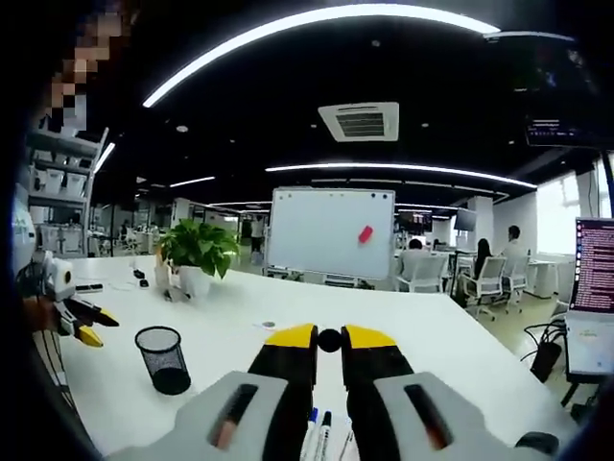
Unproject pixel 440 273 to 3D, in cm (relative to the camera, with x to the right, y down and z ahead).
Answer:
(162.7, 55.3, 237.0)

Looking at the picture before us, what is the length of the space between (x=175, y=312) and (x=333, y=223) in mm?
1157

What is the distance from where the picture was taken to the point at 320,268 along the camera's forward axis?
1454 mm

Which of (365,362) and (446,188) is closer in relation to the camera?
(365,362)

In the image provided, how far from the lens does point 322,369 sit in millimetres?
363

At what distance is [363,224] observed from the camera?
140.0cm

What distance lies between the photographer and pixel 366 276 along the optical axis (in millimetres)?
1368

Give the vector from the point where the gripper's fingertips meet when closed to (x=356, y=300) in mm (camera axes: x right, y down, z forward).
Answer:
(151, 256, 759)

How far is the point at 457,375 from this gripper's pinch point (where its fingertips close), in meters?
0.41

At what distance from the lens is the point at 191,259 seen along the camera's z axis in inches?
25.67

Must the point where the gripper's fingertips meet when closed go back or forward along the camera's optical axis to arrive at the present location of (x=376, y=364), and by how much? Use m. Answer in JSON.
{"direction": "back", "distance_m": 0.060}

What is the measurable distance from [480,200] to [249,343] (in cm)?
587.8

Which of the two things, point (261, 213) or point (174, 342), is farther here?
point (261, 213)

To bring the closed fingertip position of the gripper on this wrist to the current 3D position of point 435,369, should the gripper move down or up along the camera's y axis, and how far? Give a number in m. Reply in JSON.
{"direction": "down", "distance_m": 0.250}

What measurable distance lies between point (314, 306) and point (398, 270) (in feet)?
7.41

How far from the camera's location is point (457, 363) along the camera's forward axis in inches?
12.54

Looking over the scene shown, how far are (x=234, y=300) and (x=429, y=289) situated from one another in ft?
7.74

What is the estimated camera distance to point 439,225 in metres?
4.68

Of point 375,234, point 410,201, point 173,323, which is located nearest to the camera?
point 173,323

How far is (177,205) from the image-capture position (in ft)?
14.30

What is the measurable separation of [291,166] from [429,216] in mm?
3120

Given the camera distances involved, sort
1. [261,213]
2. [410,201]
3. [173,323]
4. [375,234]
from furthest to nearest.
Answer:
[410,201] → [261,213] → [375,234] → [173,323]

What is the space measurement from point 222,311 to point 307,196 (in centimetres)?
108.8

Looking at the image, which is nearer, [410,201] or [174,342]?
[174,342]

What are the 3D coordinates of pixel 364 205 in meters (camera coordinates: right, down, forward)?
(0.306, -0.195, 1.409)

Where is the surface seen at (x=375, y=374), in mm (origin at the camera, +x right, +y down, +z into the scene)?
(21, 54, 61)

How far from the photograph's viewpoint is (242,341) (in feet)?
1.46
